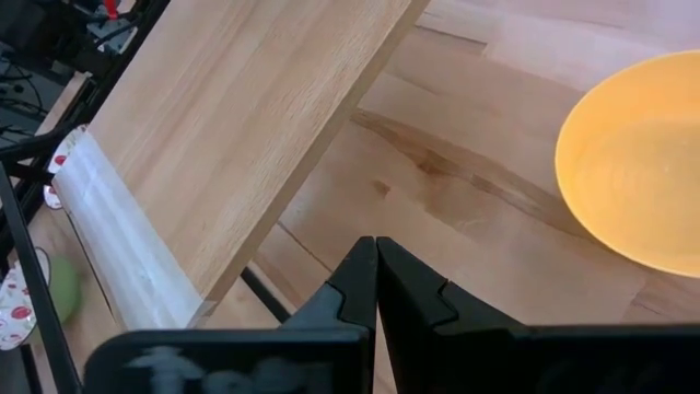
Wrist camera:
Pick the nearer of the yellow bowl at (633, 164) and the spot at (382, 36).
The spot at (382, 36) is nearer the lens.
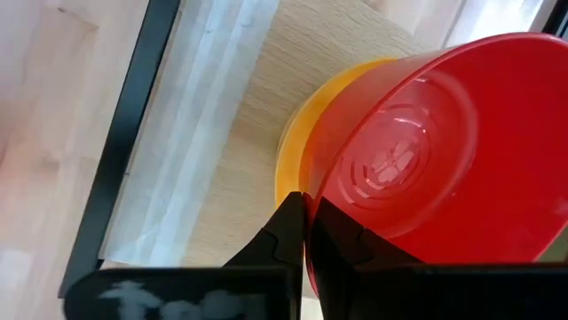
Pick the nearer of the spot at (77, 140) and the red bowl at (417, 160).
The red bowl at (417, 160) is nearer the lens.
